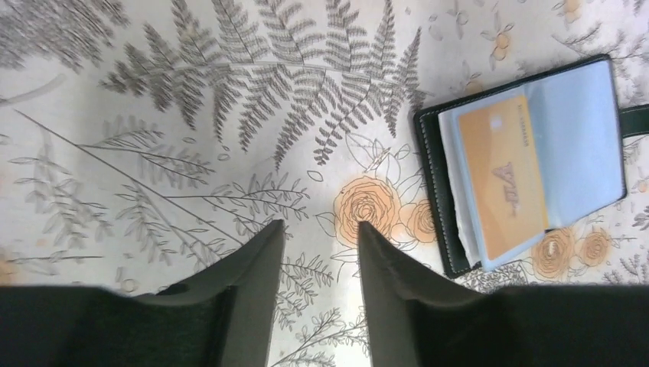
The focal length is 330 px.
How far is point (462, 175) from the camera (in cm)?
17.9
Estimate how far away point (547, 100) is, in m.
0.20
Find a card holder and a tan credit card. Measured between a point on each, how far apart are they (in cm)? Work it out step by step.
Card holder: at (528, 87), depth ≈ 19.3 cm
Tan credit card: at (494, 126), depth ≈ 18.3 cm
Gap across the image ≈ 3.6 cm
Depth gap = 19.3 − 18.3 = 1.0 cm
Total distance = √(gap across the image² + depth gap²) = √(3.6² + 1.0²) = 3.7 cm
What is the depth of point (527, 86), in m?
0.19
